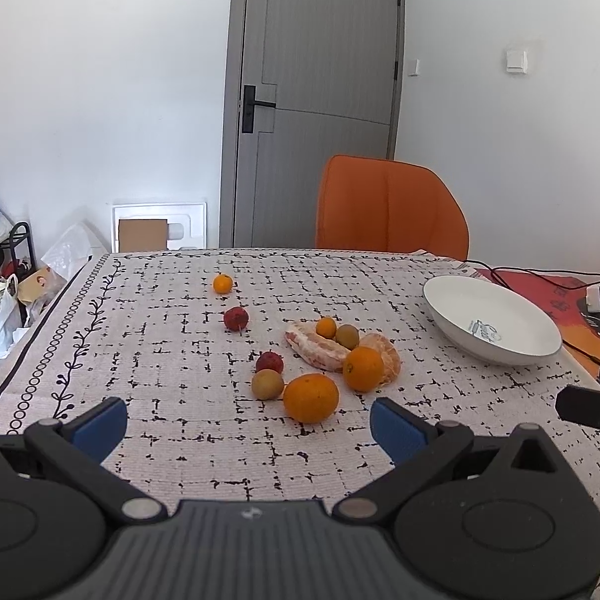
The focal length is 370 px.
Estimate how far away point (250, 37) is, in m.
1.363
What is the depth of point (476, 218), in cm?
117.8
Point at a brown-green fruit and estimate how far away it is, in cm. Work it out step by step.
Location: (266, 383)
Edges: (267, 369), (267, 399)
Apparent span = 399 − 369 = 30 px
Physical span ≈ 2.5 cm
Depth = focal length × physical span / apparent span = 370 × 2.5 / 30 = 30.8 cm
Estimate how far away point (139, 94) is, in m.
1.440
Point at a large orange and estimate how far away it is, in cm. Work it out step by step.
Location: (310, 399)
Edges: (284, 406), (337, 390)
Apparent span = √((337 − 284)² + (406 − 390)²) = 55 px
Physical span ≈ 4.4 cm
Depth = focal length × physical span / apparent span = 370 × 4.4 / 55 = 29.6 cm
